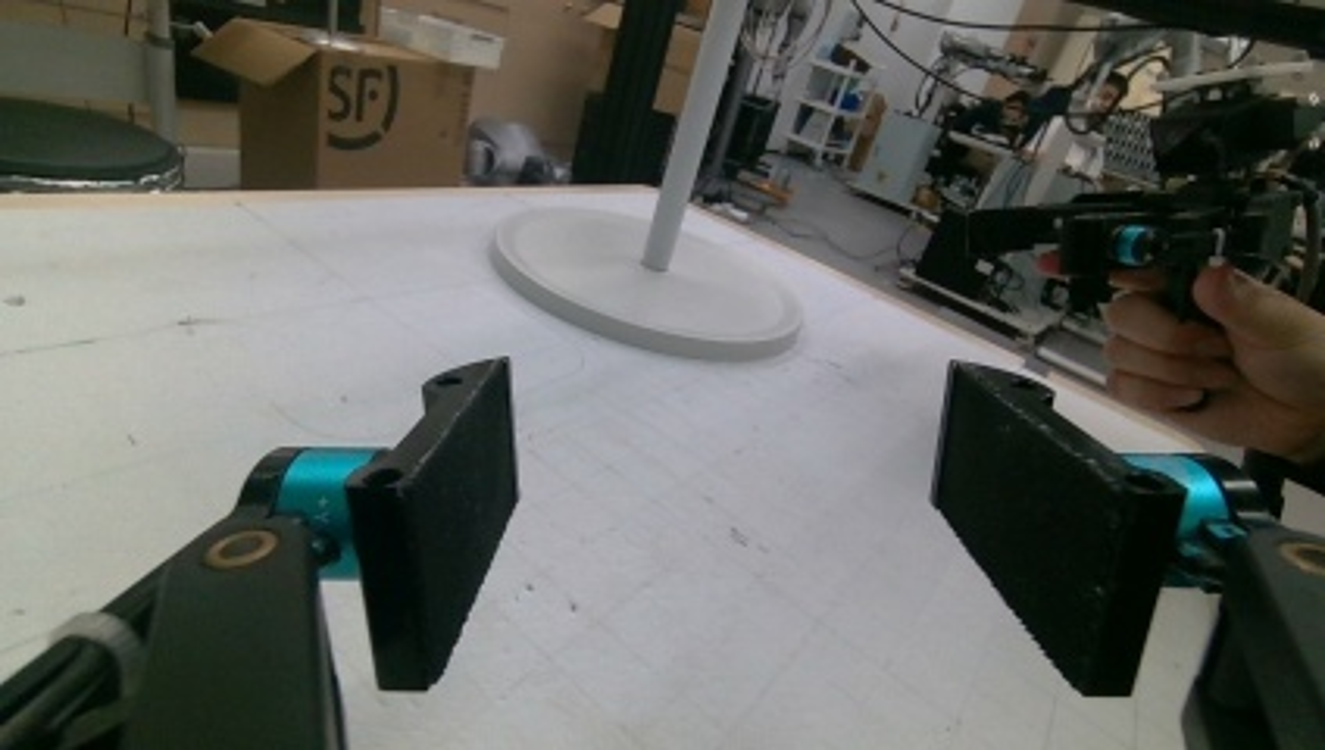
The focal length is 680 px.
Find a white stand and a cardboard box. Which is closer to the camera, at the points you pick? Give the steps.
White stand: pixel (704, 307), depth ≈ 41.0 cm
Cardboard box: pixel (351, 114), depth ≈ 161.5 cm
Comparison: 41.0 < 161.5
Answer: white stand
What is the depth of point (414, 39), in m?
1.84
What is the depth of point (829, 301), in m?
0.54
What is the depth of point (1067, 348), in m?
3.00
